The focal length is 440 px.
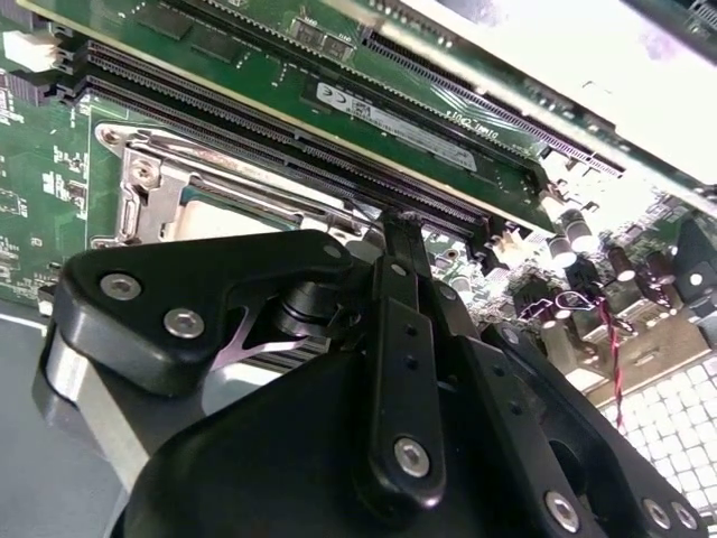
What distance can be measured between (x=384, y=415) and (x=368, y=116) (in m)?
0.08

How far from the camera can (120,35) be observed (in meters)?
0.09

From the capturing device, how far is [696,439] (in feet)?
0.50

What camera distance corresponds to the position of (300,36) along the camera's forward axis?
4.56 inches

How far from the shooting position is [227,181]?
5.83 inches

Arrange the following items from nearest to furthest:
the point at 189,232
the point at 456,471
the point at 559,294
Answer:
the point at 456,471 → the point at 189,232 → the point at 559,294

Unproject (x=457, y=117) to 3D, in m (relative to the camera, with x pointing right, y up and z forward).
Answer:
(0.030, 0.045, 0.132)

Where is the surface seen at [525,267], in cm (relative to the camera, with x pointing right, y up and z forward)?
(6.8, 0.0, 17.8)

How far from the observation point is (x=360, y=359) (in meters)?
0.09

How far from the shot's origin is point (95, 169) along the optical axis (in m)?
0.15

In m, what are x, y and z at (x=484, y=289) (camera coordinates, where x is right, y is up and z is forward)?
(0.054, -0.010, 0.189)

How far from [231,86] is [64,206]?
108mm

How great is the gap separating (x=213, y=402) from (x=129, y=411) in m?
0.17

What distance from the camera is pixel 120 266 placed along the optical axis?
77 mm

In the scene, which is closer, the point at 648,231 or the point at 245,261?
the point at 245,261

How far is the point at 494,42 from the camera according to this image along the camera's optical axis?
0.05 meters

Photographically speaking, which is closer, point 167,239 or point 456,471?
point 456,471

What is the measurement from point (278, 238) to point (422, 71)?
5.6 centimetres

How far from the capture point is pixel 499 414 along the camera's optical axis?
0.257 feet

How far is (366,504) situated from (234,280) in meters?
0.05

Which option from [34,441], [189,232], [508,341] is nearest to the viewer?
[508,341]

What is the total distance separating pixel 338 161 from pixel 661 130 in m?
0.10
